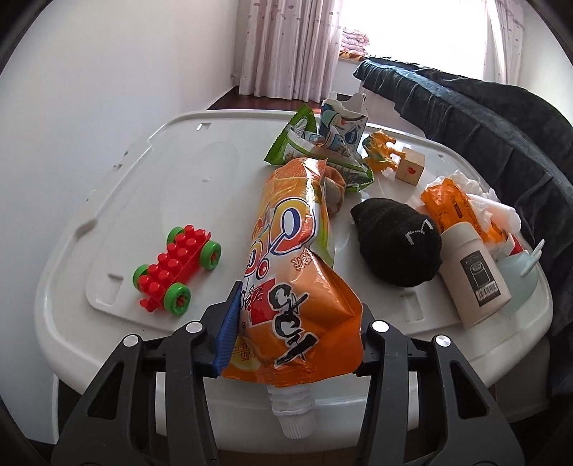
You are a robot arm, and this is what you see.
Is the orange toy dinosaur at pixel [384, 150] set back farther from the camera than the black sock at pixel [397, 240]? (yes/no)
yes
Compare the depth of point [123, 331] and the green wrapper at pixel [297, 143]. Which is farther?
the green wrapper at pixel [297, 143]
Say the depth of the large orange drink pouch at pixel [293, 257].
9.4 cm
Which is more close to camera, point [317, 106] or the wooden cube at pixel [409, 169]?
the wooden cube at pixel [409, 169]
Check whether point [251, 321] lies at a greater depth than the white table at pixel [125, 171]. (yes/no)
no
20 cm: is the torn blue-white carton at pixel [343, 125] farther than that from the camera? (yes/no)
yes
